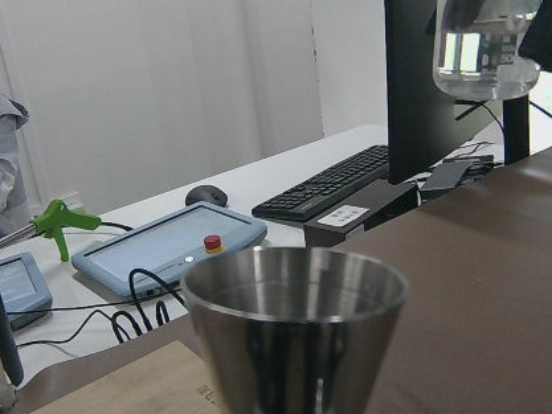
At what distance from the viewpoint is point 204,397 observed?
21.14 inches

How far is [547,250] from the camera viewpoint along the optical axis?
2.459 ft

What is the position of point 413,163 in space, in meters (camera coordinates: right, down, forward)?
(0.209, -0.067, 0.948)

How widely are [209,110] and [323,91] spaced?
26.92 inches

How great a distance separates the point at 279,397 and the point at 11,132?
1.32 meters

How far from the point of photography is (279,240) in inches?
43.53

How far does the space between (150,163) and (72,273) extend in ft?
5.71

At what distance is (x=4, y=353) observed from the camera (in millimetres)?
765

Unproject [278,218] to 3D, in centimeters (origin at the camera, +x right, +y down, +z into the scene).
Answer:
(0.5, 2.3, 118.1)

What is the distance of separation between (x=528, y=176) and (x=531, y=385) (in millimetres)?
517

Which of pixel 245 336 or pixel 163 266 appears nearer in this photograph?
pixel 245 336

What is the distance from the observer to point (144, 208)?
4.387ft

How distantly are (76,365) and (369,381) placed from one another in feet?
1.83

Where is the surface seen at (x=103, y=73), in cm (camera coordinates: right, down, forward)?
(-72.5, -56.4, 254.3)

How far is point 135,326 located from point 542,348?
0.46 m

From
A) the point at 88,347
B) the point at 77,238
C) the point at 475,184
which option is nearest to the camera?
the point at 88,347

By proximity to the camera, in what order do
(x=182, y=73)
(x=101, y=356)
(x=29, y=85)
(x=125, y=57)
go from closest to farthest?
(x=101, y=356) < (x=29, y=85) < (x=125, y=57) < (x=182, y=73)

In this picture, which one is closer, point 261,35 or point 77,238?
point 77,238

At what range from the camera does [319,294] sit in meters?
0.15

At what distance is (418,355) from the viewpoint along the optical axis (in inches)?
23.20

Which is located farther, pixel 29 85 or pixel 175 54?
pixel 175 54

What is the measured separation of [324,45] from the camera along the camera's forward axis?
234.2 cm

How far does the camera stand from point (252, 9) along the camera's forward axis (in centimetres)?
247.9
